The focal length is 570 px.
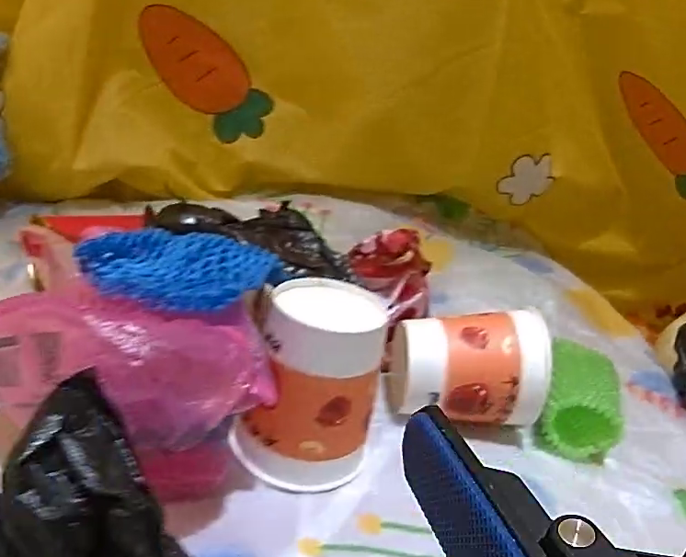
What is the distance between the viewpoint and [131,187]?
492mm

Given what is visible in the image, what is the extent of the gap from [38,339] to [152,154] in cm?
36.0

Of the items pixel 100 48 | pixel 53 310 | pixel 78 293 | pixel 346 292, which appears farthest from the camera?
pixel 100 48

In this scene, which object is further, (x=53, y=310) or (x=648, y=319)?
(x=648, y=319)

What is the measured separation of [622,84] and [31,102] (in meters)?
0.632

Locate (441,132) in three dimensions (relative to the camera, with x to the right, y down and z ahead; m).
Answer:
(0.099, -0.136, 0.520)

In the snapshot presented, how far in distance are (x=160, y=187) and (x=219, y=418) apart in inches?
14.72

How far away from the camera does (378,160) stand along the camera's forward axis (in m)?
0.544

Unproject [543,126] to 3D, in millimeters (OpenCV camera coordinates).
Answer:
(209, -147, 528)

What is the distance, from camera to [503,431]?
0.321m

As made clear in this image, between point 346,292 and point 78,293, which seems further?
point 346,292

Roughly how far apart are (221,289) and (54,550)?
0.121 m

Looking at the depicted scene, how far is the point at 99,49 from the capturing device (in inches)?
16.73

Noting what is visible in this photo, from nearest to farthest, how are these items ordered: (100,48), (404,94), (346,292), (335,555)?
(335,555)
(346,292)
(100,48)
(404,94)

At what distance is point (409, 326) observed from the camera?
1.008ft

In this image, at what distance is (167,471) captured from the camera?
0.216m

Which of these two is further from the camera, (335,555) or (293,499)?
(293,499)

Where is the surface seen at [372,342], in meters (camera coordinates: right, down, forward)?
(0.013, 0.027, 0.238)

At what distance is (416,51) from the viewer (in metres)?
0.474

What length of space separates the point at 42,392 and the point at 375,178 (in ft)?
1.444

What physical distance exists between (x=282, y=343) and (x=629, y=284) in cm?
62.3

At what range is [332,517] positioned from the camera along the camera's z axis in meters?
0.235

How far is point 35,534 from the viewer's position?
116mm
